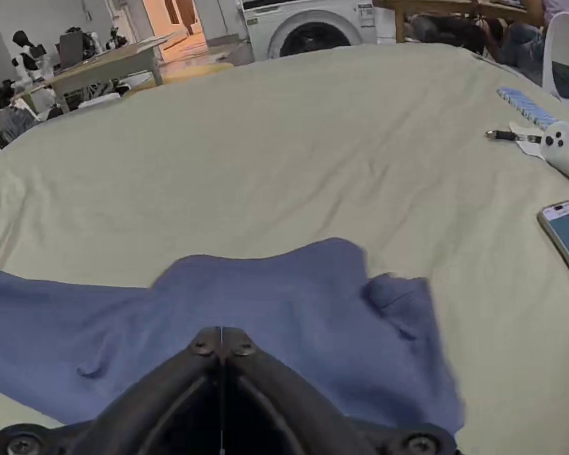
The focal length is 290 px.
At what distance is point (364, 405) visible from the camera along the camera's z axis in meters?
0.148

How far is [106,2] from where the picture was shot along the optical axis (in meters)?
3.614

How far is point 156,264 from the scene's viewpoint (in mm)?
267

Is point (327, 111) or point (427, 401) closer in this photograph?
point (427, 401)

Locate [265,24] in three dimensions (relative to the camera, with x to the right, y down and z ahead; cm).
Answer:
(-4.0, -88.2, 105.2)

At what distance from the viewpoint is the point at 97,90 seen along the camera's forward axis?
2414 millimetres

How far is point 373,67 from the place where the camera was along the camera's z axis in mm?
642

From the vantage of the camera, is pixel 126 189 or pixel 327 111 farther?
pixel 327 111

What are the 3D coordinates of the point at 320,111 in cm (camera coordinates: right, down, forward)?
(6.9, -19.9, 47.4)

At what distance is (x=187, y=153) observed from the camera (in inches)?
16.99

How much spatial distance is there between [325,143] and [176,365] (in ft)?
1.178

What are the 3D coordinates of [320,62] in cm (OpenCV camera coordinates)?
(12.4, -47.4, 75.1)

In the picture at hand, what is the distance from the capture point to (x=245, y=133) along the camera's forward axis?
17.73 inches

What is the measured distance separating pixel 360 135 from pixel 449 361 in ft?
1.037

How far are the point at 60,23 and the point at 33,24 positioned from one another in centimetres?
61.8

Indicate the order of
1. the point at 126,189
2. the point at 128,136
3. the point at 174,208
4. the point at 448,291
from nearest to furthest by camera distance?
the point at 448,291, the point at 174,208, the point at 126,189, the point at 128,136

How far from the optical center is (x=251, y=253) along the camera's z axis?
265mm

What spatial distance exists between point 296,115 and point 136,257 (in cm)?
35.0

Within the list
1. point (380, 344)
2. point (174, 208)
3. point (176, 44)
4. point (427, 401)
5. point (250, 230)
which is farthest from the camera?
point (176, 44)

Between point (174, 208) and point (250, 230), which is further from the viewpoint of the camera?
point (174, 208)

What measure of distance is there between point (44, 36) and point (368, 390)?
594.4cm

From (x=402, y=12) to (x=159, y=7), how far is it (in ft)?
19.190

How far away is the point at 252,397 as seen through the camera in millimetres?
74
